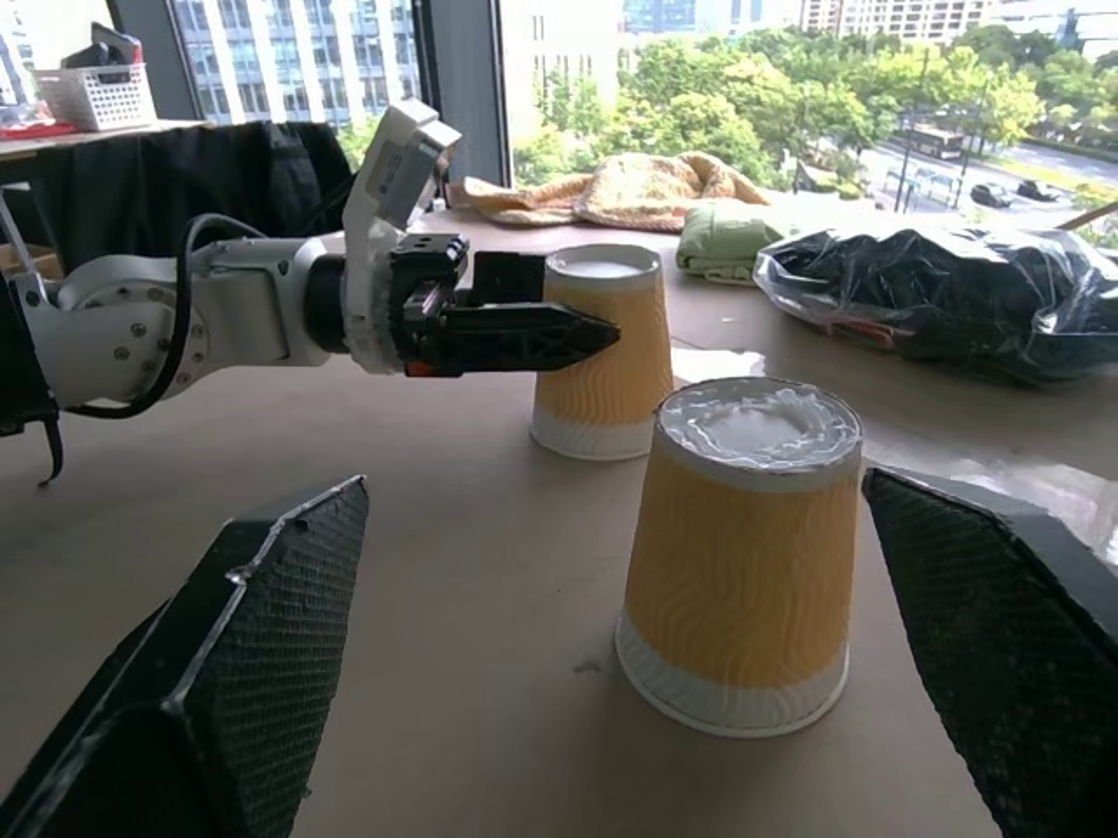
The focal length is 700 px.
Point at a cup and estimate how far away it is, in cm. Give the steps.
Position in the image: (596, 405)
Edge pixels: (597, 458), (615, 246)
Span in the image = √((615 - 597)² + (458 - 246)²) = 213 px
Real span ≈ 9.9 cm
Distance = focal length × real span / span in the image = 700 × 9.9 / 213 = 32.5 cm
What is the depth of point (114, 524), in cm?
29.3
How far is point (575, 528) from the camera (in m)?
0.280
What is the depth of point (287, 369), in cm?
42.2
